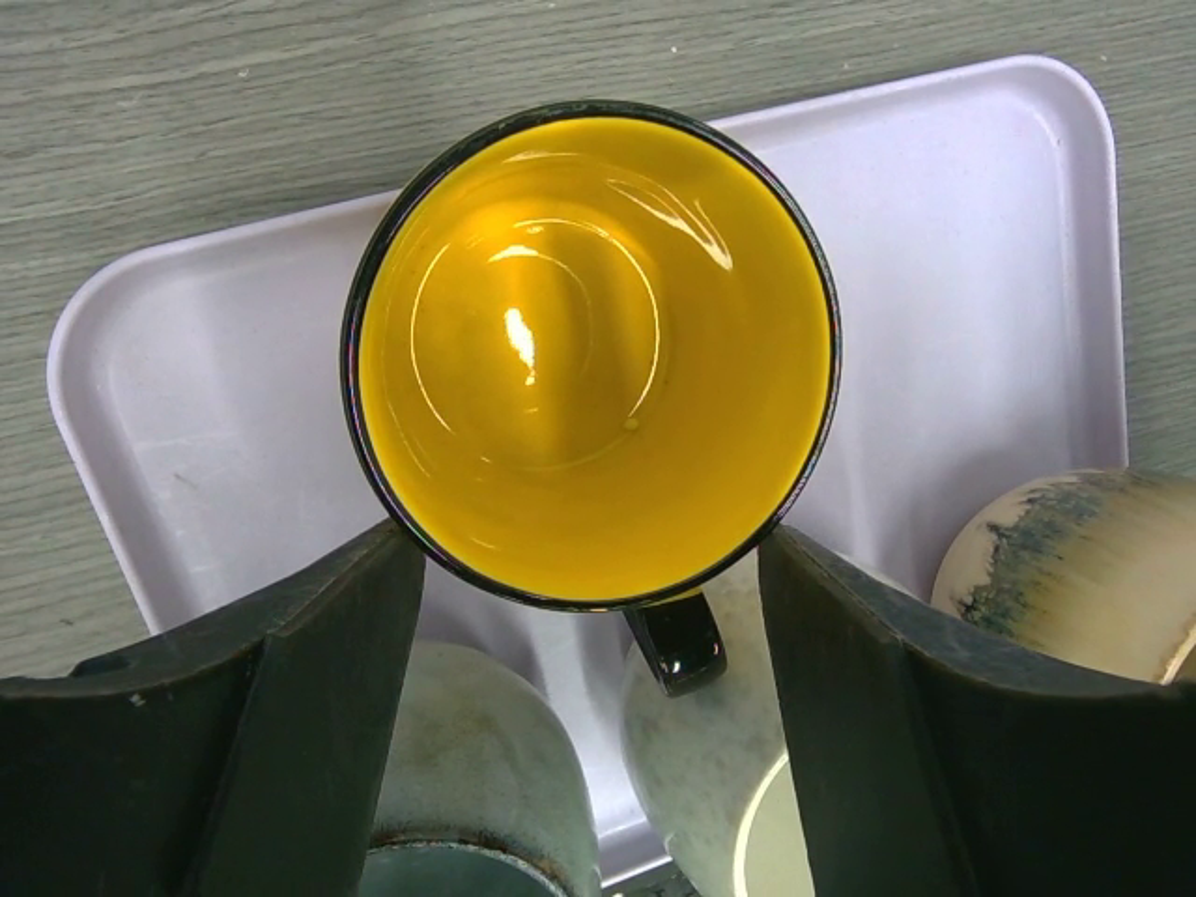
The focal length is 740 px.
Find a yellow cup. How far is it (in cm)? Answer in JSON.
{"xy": [589, 346], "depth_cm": 18.3}
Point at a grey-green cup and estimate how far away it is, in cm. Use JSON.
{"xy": [468, 785], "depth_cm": 14.4}
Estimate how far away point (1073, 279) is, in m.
0.244
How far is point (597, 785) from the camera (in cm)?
24.2
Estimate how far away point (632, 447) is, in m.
0.182
